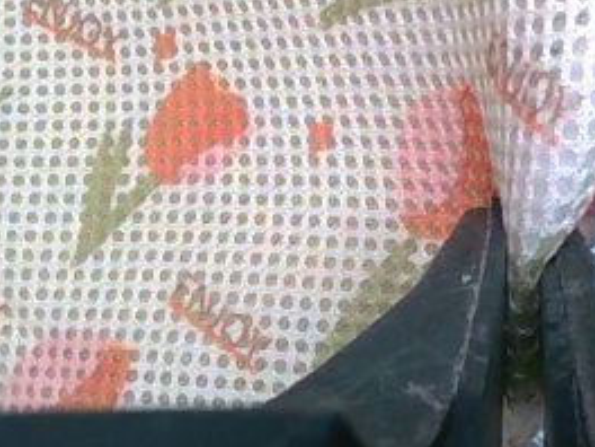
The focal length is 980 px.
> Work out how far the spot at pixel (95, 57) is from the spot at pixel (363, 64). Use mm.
About 58 mm
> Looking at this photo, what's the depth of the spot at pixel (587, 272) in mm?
About 110 mm
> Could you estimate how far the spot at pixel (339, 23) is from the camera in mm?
About 155 mm
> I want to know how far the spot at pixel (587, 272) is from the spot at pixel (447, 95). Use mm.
About 42 mm
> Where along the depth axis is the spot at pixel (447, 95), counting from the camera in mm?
About 142 mm
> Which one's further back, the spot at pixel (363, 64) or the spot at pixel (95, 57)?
The spot at pixel (95, 57)
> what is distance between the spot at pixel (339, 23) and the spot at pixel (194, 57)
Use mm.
About 32 mm
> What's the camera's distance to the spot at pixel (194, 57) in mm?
About 177 mm
